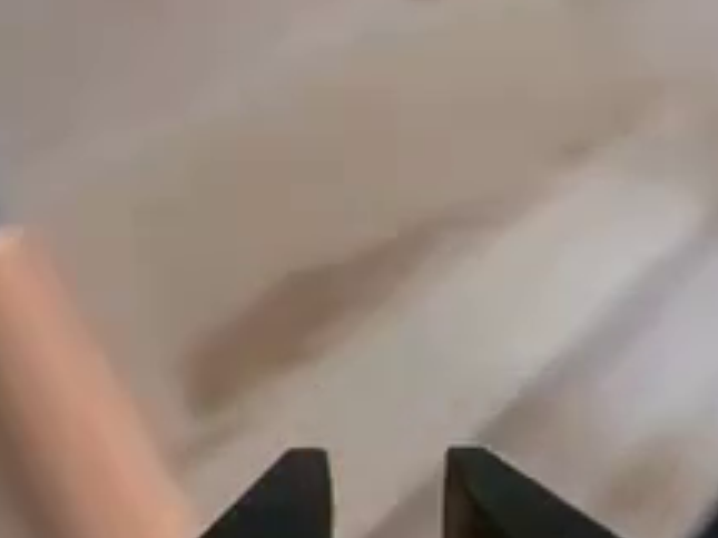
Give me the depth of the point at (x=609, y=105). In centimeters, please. approx. 23.9 cm
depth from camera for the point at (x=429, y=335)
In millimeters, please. approx. 207 mm
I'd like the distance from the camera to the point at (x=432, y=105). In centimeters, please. approx. 19.5 cm
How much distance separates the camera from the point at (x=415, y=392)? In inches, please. approx. 8.2 in
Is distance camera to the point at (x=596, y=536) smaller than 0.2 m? yes
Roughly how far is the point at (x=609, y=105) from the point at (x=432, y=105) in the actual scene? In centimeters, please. approx. 6.1 cm
